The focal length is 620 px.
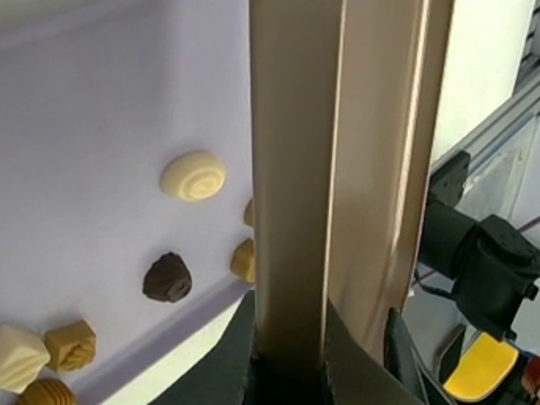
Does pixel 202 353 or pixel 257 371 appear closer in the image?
pixel 257 371

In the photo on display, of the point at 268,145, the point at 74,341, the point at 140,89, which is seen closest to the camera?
the point at 268,145

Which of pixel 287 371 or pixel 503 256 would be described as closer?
pixel 287 371

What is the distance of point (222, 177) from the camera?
1.141 ft

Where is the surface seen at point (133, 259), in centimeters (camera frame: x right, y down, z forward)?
(-7.5, 3.1, 34.2)

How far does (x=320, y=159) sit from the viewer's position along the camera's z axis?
8.7cm

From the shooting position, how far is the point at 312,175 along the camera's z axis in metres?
0.088

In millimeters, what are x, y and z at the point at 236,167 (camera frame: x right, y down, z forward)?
(-19, -20, 373)

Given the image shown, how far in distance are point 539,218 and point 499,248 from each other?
393mm

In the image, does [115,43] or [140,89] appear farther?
[140,89]

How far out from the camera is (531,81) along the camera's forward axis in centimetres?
71.9

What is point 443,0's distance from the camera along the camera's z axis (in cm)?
24.1

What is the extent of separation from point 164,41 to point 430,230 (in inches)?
14.08

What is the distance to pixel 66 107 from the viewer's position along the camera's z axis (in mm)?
269

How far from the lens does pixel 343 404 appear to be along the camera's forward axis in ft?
0.251

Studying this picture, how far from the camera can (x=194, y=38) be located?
304 mm

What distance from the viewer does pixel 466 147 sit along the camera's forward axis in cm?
65.2

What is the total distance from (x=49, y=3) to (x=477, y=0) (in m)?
0.390

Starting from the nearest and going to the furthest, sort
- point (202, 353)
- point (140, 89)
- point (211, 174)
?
1. point (140, 89)
2. point (211, 174)
3. point (202, 353)

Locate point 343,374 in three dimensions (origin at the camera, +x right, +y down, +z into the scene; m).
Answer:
(0.011, 0.025, 0.088)

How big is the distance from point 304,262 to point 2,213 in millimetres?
213

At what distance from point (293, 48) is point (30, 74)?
0.196m
